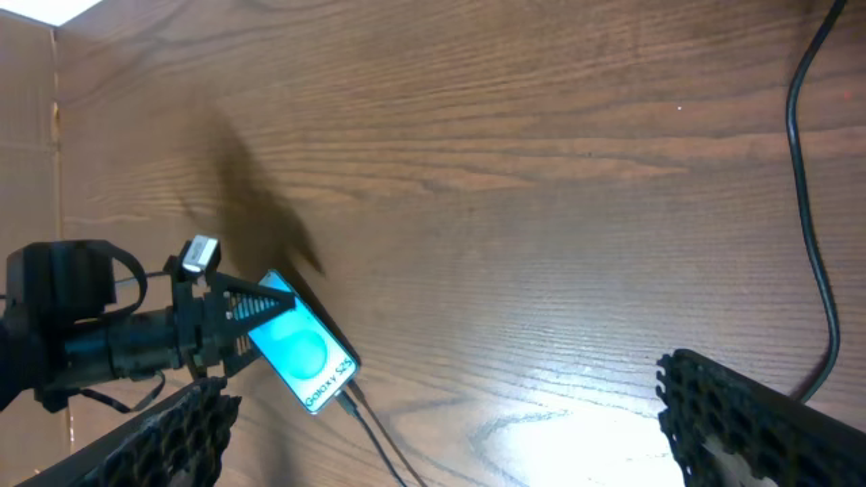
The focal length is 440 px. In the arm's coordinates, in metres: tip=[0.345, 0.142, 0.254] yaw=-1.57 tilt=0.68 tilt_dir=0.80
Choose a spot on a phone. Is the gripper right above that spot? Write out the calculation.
Phone: at (314, 364)
Where the gripper would land: (610, 298)
Error right in the image ≈ -0.266 m
Error up in the image ≈ -0.077 m
Image right, in the arm's axes = (cos(yaw), sin(yaw)) = (cos(-1.57), sin(-1.57)) = (0.001, -1.000)
Image up, in the arm's axes = (-sin(yaw), cos(yaw)) = (1.000, 0.001)
Move = error right * image right + error up * image up = -0.266 * (0.001, -1.000) + (-0.077) * (1.000, 0.001) = (-0.077, 0.266) m
New position = tip + move = (0.345, 0.142) + (-0.077, 0.266) = (0.268, 0.408) m
Length of the move = sqrt((-0.077)^2 + 0.266^2) = 0.277 m
Lined up (within 0.02 m)? 0.277 >= 0.02, so no
